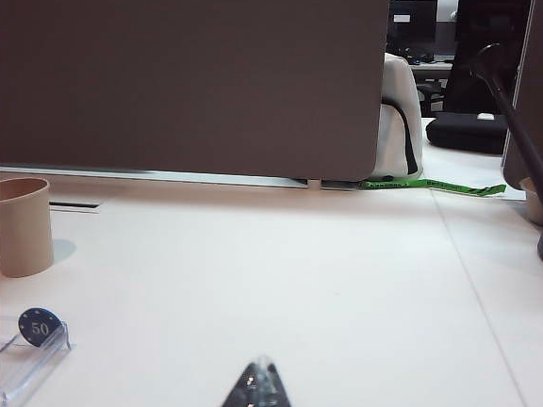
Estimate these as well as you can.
The gripper needs to line up with the blue chip; what side-to-side move does that take?
Options: left by 211 mm | right by 211 mm
left by 211 mm
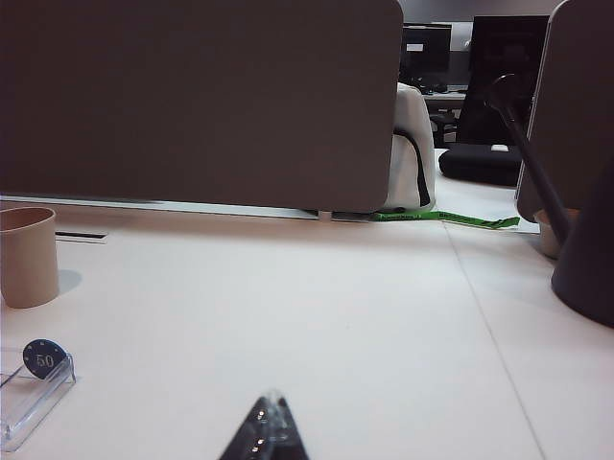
The gripper needs to line up with the blue chip; what side-to-side move does that take?
Options: left by 210 mm | right by 210 mm
left by 210 mm
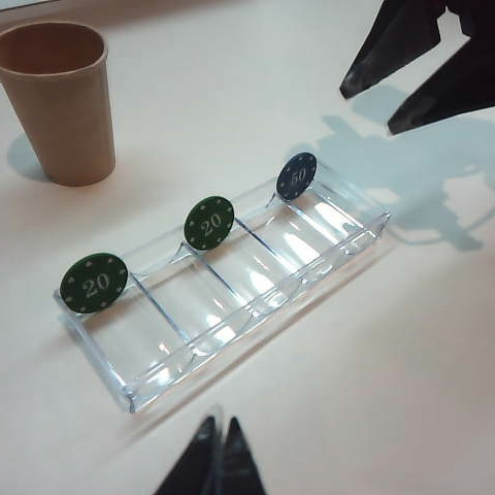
The gripper needs to line up with the blue chip near [296, 175]; what side-to-side move does that take?
Options: right by 30 mm | left by 30 mm
right by 30 mm
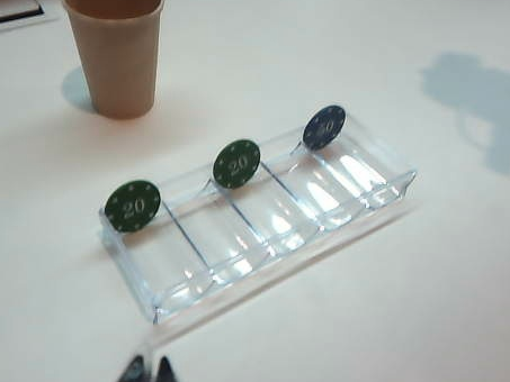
The gripper needs to line up with the blue chip near [325, 126]; what side-to-side move does that take?
Options: left by 104 mm | right by 104 mm
right by 104 mm
